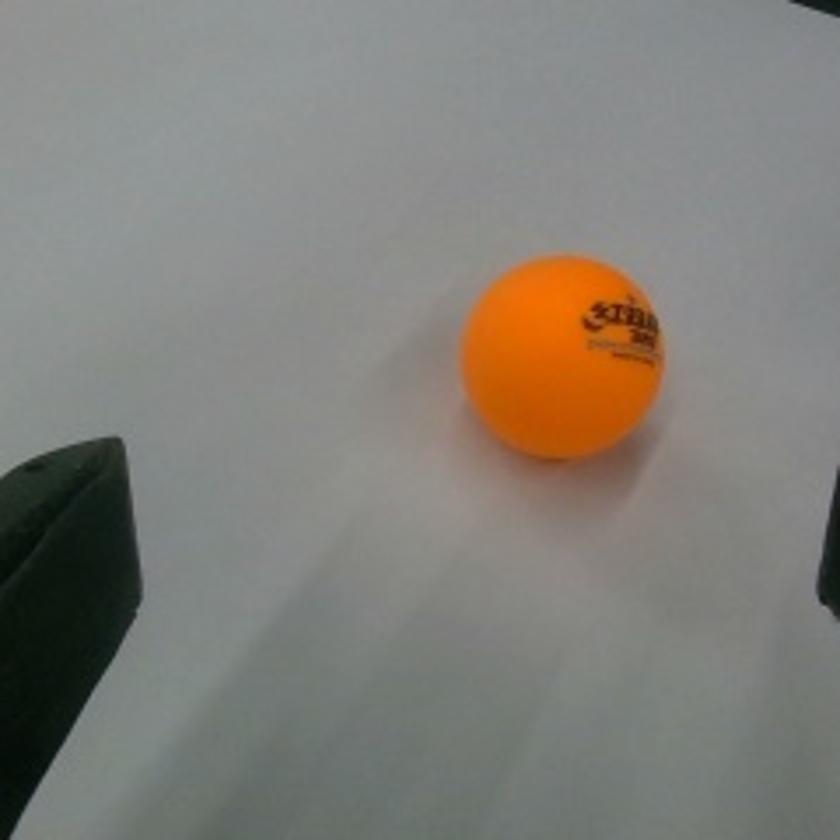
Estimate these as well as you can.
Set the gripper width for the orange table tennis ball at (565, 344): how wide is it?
About 3.7 centimeters across.
